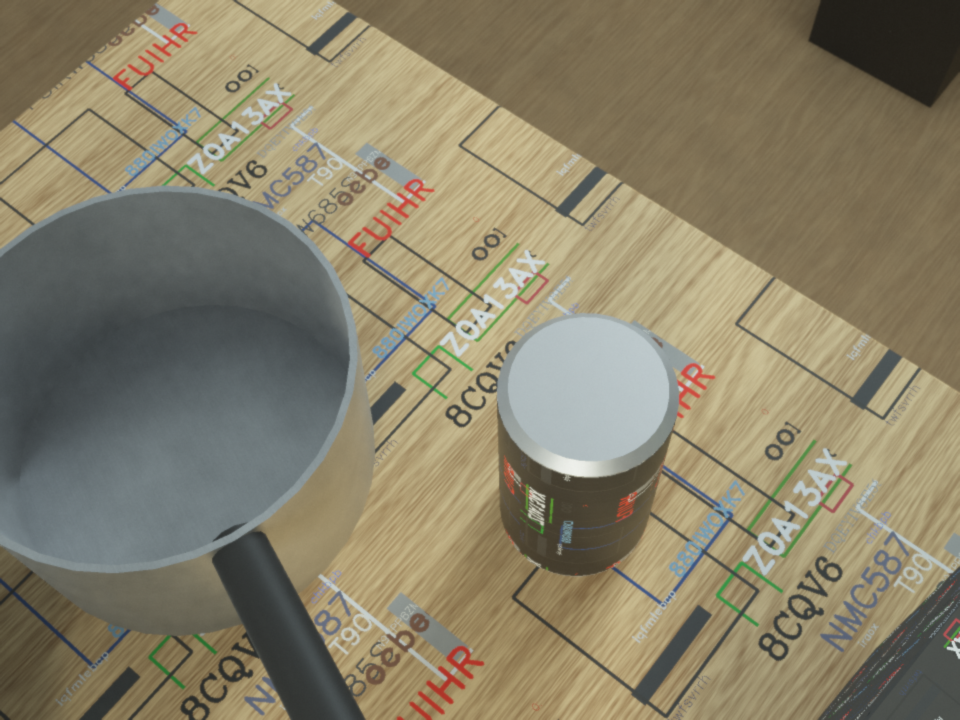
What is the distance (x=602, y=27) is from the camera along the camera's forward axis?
1.874m

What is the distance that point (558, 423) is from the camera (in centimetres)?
43.8

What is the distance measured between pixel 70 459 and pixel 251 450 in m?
0.083

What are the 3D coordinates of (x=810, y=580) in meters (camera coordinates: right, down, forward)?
(0.143, 0.095, 0.535)

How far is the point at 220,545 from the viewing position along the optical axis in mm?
449

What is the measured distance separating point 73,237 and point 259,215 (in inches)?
3.28

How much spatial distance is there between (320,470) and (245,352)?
0.140m

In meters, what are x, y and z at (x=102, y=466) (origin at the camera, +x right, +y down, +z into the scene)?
(-0.172, 0.049, 0.563)

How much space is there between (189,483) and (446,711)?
0.155 metres

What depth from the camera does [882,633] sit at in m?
0.523

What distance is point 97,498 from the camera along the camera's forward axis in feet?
1.824

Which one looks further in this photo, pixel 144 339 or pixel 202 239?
pixel 144 339

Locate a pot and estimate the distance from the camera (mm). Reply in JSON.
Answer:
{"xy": [184, 422], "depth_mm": 572}

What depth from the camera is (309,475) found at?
1.510ft

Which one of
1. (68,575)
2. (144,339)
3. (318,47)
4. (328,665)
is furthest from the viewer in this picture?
(318,47)

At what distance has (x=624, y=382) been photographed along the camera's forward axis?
44.5 centimetres

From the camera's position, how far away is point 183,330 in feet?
1.952

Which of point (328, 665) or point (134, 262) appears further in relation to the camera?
point (134, 262)
